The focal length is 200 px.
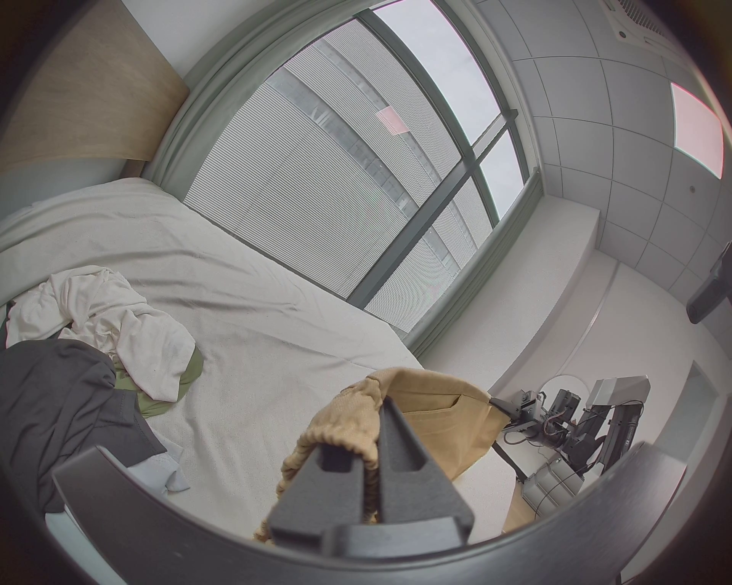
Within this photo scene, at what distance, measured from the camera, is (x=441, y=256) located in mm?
1698

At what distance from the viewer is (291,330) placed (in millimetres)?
612

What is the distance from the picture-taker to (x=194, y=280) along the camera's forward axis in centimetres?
43.0

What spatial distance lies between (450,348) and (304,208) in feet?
6.158

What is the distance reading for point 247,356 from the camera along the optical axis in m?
0.391

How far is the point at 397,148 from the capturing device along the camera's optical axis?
3.878 feet

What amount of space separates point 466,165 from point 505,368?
1857mm

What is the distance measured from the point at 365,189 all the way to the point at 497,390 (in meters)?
2.328

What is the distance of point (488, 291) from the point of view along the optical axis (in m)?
1.925

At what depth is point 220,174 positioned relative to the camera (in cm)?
80.8

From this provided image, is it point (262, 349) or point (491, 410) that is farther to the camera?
point (262, 349)

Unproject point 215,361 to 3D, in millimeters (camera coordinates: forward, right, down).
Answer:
(320, -294, 135)

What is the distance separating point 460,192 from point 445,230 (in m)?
0.362

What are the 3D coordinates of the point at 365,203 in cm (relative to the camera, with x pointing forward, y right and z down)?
(129.1, 0.7, -61.8)

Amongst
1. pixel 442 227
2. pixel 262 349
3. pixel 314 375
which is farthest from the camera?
pixel 442 227

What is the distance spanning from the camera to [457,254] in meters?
1.774

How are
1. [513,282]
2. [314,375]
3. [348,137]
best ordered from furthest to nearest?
[513,282]
[348,137]
[314,375]

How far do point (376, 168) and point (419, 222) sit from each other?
525 millimetres

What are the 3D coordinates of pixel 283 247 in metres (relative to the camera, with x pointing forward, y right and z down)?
(1.173, -0.509, -0.283)

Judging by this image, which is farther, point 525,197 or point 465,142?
point 525,197

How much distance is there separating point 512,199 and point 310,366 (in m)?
2.611

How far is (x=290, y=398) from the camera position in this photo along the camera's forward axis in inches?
15.02

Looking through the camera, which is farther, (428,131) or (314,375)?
(428,131)
